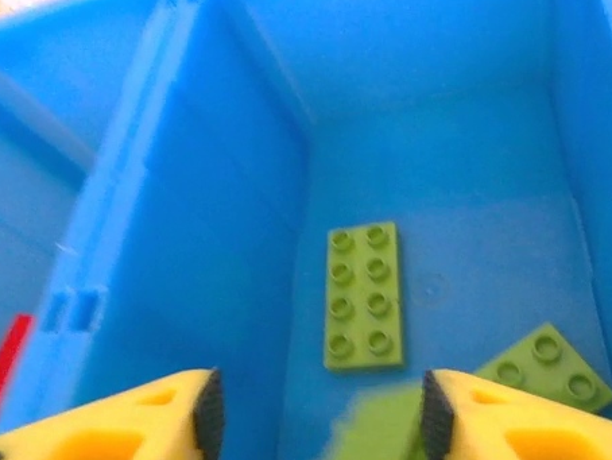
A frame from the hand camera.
**Question:** Is the green plate near (363, 293) wider than 1.4cm in width? (Y/N)
**Answer:** Y

**Question:** Would a person carrying the green square lego near (546, 366) over to the green plate near (363, 293) have to move it toward the right or the left side of the photo?
**Answer:** left

**Question:** To be placed on the green plate near (363, 293), does the green square lego near (546, 366) have to go down or up in the frame?
**Answer:** up

